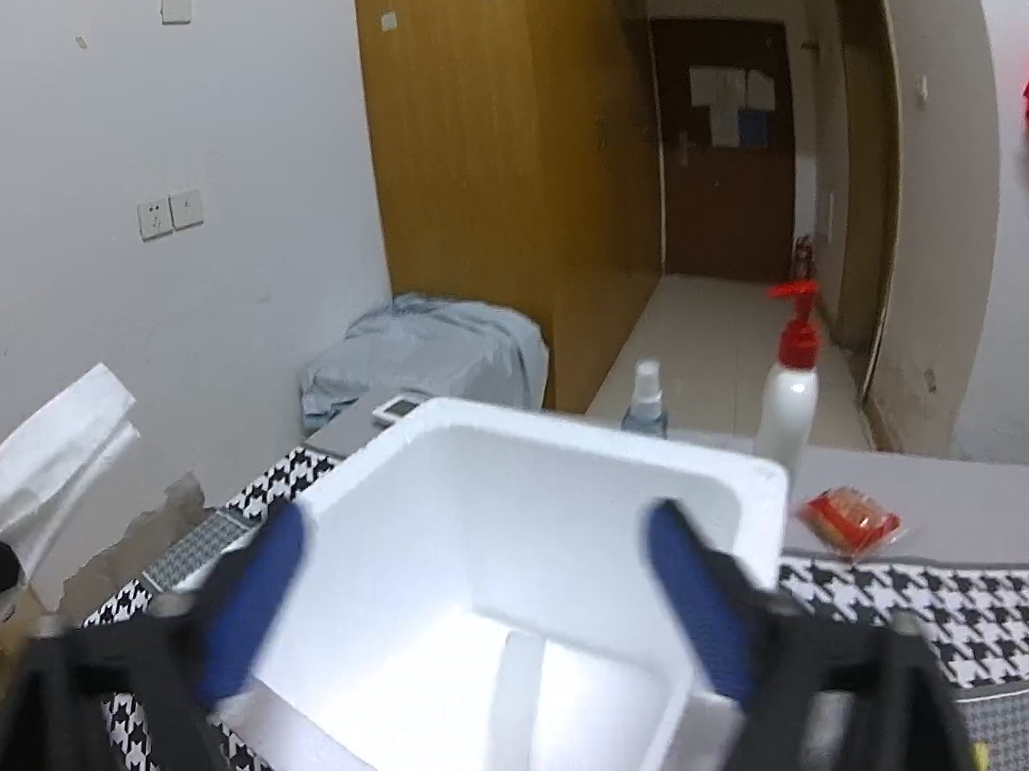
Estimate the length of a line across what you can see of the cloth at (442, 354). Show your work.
Real size ≈ 69.4 cm
Edges: (309, 366), (544, 345)
Apparent size = √((544 - 309)² + (366 - 345)²) = 236 px
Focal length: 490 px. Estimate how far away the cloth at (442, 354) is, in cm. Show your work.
Distance from the camera = focal length · real size / apparent size = 490 · 69.4 / 236 = 144.1 cm
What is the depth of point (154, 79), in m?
0.793
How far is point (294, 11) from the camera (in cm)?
107.1
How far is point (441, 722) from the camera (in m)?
0.210
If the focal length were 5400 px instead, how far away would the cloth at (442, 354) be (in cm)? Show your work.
Distance from the camera = focal length · real size / apparent size = 5400 · 69.4 / 236 = 1588.0 cm
